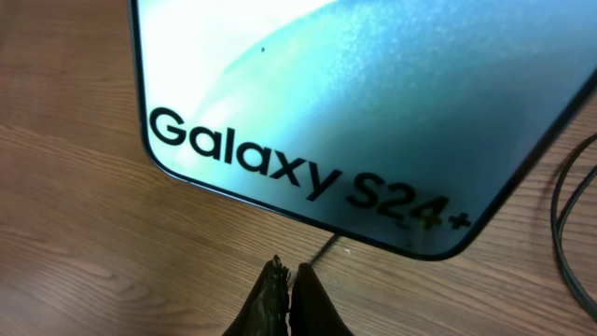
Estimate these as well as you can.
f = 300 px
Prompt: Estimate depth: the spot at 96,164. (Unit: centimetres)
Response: About 47.8 cm from the camera.

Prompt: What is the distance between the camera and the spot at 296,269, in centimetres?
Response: 35.3 cm from the camera.

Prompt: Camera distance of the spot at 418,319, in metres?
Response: Somewhere near 0.307 m.

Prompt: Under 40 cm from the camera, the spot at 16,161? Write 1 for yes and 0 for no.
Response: 0

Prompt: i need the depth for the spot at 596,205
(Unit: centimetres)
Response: About 28.0 cm from the camera.

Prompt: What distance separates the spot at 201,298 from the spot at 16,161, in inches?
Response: Best guess: 17.8 in.

